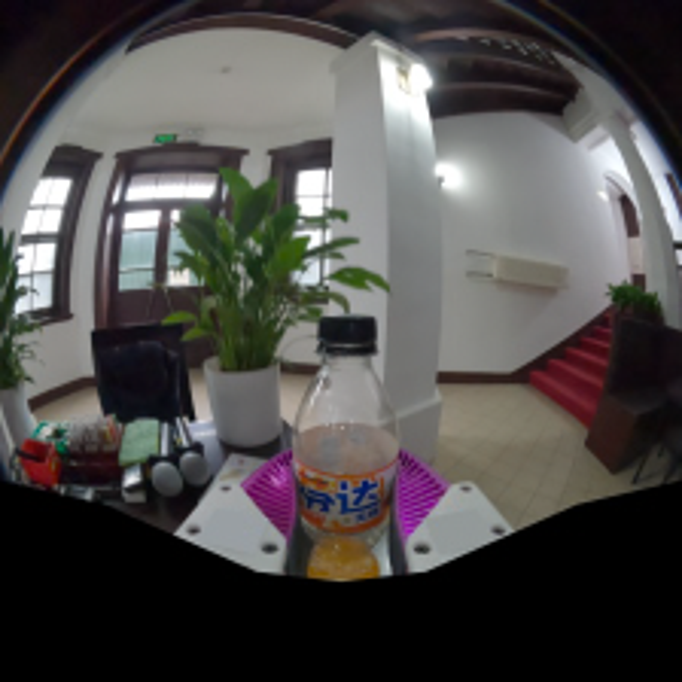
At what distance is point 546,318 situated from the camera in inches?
99.44

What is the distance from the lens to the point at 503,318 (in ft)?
8.76

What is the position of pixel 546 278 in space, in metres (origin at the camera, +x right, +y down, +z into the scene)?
(2.425, -0.725, 2.394)

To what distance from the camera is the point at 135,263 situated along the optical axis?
2.56 metres

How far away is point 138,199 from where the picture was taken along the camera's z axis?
2.30 metres

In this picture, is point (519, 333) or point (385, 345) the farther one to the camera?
point (519, 333)

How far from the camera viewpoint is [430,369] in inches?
51.60

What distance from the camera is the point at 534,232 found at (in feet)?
7.77

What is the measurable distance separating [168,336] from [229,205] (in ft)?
8.62

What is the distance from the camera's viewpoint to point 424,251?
114.2 centimetres

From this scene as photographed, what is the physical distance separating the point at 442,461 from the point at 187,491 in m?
1.52

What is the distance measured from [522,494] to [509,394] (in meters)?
1.74

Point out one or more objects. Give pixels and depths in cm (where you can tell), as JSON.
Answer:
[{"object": "white pillar", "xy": [391, 214], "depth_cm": 100.1}, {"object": "white pot", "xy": [245, 403], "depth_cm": 44.7}, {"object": "clear plastic bottle", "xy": [345, 458]}]

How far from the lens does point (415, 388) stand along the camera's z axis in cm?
126.2

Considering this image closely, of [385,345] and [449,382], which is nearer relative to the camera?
[385,345]

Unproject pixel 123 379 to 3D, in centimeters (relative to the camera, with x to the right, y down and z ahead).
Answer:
(-73.8, 13.3, 65.3)

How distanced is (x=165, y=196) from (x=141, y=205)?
37.4 centimetres

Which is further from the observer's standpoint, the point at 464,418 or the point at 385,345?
the point at 464,418
